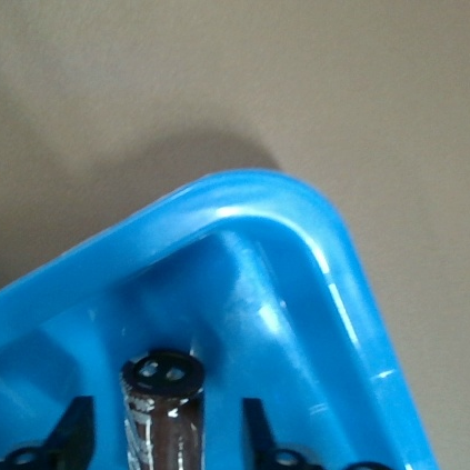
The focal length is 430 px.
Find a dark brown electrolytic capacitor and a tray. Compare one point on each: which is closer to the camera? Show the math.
Dark brown electrolytic capacitor: at (161, 445), depth ≈ 14.8 cm
Tray: at (202, 211), depth ≈ 11.5 cm
Comparison: 11.5 < 14.8
Answer: tray
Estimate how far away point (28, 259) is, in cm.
14.6
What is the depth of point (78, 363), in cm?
15.9
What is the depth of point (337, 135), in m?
0.146
